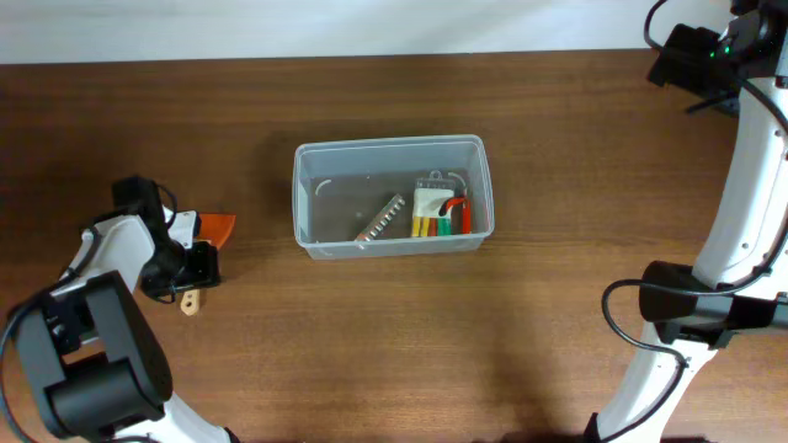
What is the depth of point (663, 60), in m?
0.638
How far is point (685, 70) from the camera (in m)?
0.615
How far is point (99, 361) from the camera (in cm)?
48.1
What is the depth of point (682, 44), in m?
0.632
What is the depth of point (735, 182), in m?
0.484
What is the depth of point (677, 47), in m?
0.633
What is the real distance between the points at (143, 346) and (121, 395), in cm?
4.3
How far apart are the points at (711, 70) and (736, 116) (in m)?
0.080
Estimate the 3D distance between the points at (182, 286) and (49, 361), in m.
0.363
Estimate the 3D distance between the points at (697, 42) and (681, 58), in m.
0.022
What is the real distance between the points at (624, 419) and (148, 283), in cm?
66.9
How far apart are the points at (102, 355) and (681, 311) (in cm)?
50.9
